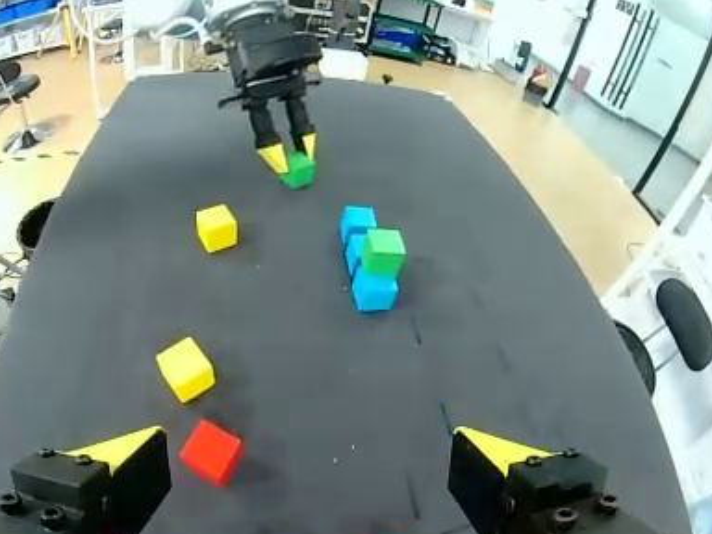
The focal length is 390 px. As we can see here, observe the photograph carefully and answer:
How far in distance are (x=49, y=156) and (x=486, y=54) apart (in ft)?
15.771

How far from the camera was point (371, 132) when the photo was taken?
1.989 ft

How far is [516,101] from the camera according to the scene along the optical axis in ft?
12.416

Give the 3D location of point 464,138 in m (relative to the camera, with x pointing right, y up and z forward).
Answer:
(0.203, 0.241, 0.683)

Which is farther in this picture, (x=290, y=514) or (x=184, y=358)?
(x=184, y=358)

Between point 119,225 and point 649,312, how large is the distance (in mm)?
1725

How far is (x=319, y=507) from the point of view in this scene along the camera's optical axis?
22.7 cm

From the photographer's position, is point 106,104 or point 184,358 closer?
point 184,358

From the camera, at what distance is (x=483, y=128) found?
9.419 ft

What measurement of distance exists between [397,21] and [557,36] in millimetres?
1999

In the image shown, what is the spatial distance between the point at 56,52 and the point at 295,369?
484.7cm

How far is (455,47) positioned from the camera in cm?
407.8

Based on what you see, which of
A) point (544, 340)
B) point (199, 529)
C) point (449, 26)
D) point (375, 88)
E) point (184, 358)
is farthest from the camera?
point (449, 26)

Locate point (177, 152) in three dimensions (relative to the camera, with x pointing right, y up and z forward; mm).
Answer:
(-234, 156, 467)

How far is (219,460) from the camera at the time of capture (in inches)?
8.13

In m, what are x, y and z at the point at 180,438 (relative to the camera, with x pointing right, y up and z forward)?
(-0.122, -0.120, 0.236)

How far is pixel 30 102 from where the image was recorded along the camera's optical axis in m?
2.056

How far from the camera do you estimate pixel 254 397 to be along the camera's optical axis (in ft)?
0.895

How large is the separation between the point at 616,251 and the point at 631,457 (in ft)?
7.652

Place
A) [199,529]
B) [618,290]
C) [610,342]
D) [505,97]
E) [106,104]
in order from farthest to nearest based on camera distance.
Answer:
[505,97]
[106,104]
[618,290]
[610,342]
[199,529]

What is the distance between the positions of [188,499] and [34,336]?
19.9 centimetres

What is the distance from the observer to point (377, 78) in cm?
315.0

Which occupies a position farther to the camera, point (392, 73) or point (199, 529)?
point (392, 73)
